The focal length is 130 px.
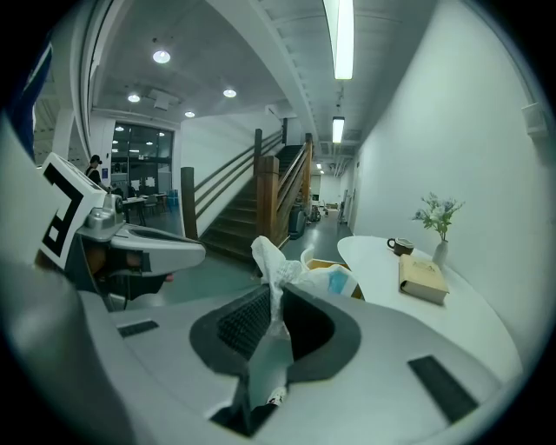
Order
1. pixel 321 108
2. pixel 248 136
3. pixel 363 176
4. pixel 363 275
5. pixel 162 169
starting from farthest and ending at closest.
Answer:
pixel 162 169
pixel 248 136
pixel 363 176
pixel 321 108
pixel 363 275

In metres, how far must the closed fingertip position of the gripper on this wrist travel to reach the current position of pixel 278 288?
0.010

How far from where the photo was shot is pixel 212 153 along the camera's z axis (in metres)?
2.055

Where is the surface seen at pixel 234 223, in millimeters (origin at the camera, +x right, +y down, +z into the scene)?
(-741, 42, 2195)

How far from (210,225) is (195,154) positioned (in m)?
1.250

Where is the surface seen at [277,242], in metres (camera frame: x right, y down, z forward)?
(0.005, 0.326, 1.966)

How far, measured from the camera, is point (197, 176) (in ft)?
6.216

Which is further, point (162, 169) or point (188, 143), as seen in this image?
point (162, 169)

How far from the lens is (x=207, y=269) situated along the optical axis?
1.499 metres

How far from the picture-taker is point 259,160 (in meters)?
1.137

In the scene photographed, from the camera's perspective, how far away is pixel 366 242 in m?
0.653

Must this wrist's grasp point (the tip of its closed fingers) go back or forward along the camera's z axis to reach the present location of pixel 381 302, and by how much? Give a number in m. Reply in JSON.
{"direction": "forward", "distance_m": 0.146}

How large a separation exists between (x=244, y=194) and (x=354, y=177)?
9.879 ft

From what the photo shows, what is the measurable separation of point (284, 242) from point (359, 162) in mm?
2690

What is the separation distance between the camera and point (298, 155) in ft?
6.776

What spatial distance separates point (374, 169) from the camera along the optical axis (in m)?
1.718

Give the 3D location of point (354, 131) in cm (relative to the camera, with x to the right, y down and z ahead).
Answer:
(186.8, -218.4, 256.3)

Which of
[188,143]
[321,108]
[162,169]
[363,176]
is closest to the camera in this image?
[188,143]

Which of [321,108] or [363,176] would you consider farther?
[363,176]

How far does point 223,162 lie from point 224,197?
0.708 m

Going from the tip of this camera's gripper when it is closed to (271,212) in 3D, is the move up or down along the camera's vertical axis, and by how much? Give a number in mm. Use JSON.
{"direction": "up", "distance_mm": 136}

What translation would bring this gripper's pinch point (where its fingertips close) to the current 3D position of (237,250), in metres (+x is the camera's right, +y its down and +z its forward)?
(-0.543, 0.355, 1.653)

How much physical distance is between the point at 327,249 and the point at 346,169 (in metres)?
3.339

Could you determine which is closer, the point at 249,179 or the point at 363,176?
the point at 363,176

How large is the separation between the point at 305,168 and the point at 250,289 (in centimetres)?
311.4

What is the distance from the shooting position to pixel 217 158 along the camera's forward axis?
2.194 m

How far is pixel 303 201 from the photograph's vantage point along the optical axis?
10.083 feet
